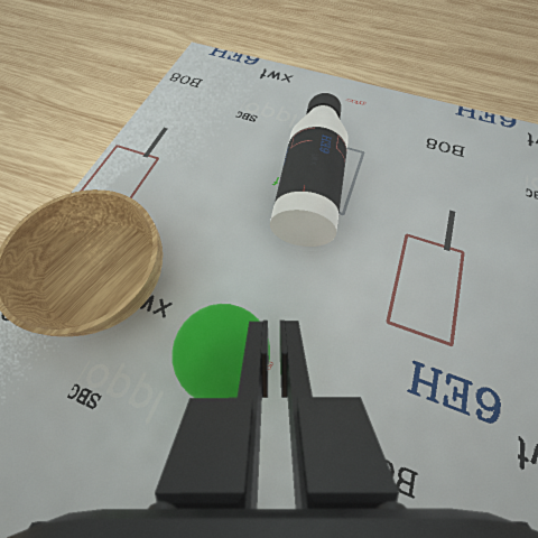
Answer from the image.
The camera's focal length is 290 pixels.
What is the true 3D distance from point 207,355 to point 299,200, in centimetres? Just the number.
11.2
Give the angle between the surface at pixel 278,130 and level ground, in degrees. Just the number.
0
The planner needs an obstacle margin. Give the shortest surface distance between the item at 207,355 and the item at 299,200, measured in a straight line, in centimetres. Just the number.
6.7
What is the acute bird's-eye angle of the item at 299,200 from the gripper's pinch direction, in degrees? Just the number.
78
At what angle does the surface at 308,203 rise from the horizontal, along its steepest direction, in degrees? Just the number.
1
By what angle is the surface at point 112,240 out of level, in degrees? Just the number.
0
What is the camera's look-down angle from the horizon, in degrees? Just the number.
67
